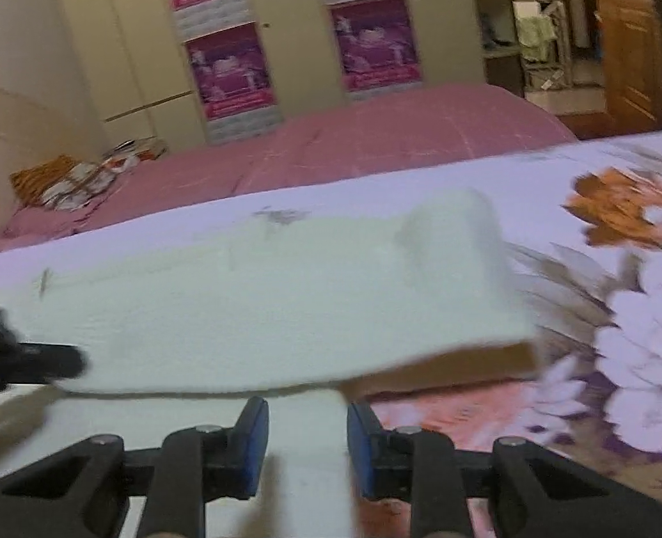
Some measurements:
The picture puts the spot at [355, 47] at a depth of 228.7 centimetres.
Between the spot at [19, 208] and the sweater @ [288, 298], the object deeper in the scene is the spot at [19, 208].
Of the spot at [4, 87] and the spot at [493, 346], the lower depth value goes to the spot at [493, 346].
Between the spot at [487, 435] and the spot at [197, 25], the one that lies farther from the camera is the spot at [197, 25].
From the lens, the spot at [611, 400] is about 18.6 centimetres away.
